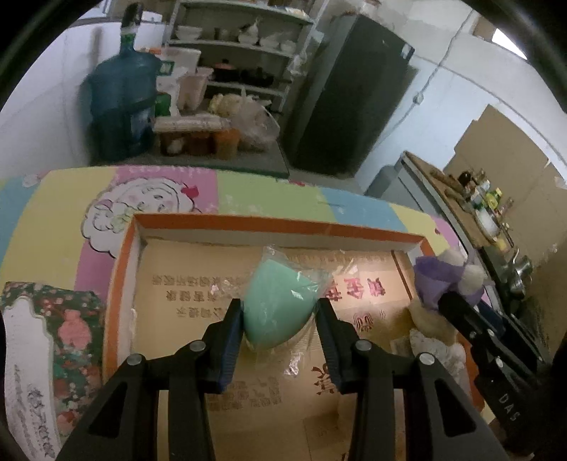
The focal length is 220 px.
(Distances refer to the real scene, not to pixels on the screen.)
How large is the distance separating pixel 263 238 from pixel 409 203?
99.4 centimetres

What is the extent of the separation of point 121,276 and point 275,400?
0.12 meters

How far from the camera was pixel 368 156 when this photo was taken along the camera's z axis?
6.074 ft

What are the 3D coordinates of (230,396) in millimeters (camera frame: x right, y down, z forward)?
(-30, 88, 104)

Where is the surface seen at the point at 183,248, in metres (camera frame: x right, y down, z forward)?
(-0.073, 0.000, 0.150)

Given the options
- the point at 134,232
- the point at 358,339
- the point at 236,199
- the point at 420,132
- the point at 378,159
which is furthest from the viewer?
the point at 378,159

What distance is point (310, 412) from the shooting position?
0.11 metres

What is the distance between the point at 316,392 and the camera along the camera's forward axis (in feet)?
0.39

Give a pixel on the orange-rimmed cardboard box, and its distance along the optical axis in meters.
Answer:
(276, 224), 0.163 meters

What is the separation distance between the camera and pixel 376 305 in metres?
0.18

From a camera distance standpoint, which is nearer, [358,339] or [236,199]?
[358,339]

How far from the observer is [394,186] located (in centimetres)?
99.3

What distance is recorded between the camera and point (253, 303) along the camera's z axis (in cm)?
10.4

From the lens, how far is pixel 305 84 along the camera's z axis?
145.1 cm

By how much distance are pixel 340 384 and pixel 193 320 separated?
0.10 meters

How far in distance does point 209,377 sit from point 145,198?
0.18 meters

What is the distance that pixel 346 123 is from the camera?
1.51 m

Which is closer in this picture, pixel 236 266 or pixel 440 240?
pixel 236 266
